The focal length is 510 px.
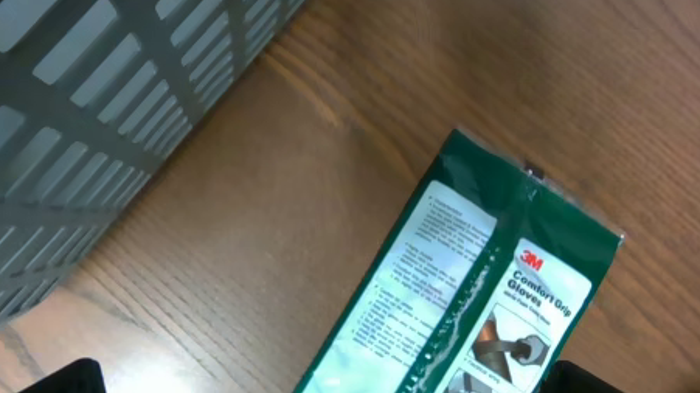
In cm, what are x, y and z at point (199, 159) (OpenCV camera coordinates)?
(-10.1, -2.5, 33.0)

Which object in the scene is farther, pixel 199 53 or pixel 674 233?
pixel 674 233

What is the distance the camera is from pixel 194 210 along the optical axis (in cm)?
32.6

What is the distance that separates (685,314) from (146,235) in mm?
370

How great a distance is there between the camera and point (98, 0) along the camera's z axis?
118 mm

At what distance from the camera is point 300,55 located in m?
0.347

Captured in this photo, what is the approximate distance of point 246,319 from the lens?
32.2cm

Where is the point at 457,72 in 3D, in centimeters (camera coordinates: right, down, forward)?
(7.4, -8.6, 35.9)

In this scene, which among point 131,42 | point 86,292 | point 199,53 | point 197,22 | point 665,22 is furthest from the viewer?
point 665,22

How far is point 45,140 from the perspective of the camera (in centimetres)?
14.3

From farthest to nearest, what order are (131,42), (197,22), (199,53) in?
(199,53)
(197,22)
(131,42)

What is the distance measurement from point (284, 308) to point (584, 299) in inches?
7.85

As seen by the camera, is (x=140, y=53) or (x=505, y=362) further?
(x=505, y=362)

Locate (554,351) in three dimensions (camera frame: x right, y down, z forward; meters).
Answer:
(0.133, 0.102, 0.334)

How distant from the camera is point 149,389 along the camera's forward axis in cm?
31.0

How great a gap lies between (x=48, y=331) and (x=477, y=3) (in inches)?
14.35

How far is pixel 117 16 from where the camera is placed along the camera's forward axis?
130 mm

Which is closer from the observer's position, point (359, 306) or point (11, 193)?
point (11, 193)

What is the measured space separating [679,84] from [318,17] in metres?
0.263

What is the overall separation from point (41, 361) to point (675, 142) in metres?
0.456

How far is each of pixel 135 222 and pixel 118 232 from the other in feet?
0.041

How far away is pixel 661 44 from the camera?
38.0cm

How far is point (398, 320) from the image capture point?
1.059 feet
